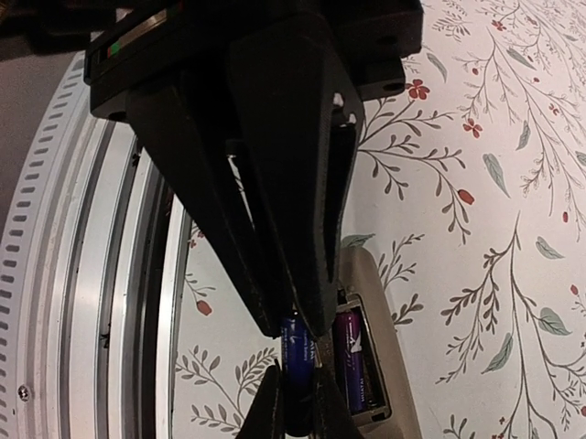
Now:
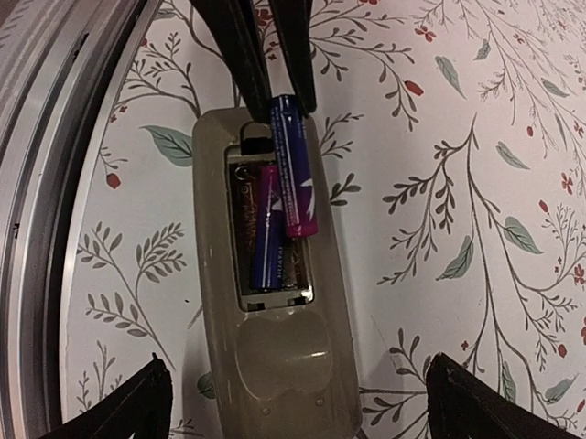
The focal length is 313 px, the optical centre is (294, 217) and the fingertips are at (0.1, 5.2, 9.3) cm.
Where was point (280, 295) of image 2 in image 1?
[365, 415]
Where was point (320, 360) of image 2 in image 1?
out of view
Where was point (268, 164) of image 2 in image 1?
[343, 313]
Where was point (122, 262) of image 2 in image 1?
[222, 380]
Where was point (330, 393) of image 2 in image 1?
out of view
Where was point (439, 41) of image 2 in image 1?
[486, 135]
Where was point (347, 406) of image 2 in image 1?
out of view
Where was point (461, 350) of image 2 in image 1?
[499, 424]
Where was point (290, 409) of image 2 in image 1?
out of view
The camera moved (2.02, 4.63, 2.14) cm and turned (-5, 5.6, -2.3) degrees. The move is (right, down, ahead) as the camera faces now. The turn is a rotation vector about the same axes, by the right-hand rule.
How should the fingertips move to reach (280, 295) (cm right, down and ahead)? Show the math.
In image 1: (365, 415)
Lens distortion: too large to triangulate
Depth ~ 9.5 cm
Right of the camera = (x - centre x) * depth / focal length = (280 - 294) * 9.5 / 313 = -0.4 cm
Down from the camera = (y - centre y) * depth / focal length = (295 - 217) * 9.5 / 313 = 2.4 cm
From the fingertips = (right, down, depth) - fingertips = (-0.4, 2.4, 9.5) - (0.1, 5.2, 9.3) = (-0.5, -2.8, 0.2) cm
Between the fingers? no
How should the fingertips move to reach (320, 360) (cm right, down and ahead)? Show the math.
In image 1: out of view, so can't triangulate
Depth ~ 9.0 cm
Right of the camera ~ 0.8 cm
Down from the camera ~ 4.5 cm
From the fingertips = (right, down, depth) - fingertips = (0.8, 4.5, 9.0) - (0.1, 5.2, 9.3) = (0.7, -0.7, -0.3) cm
Between the fingers? yes
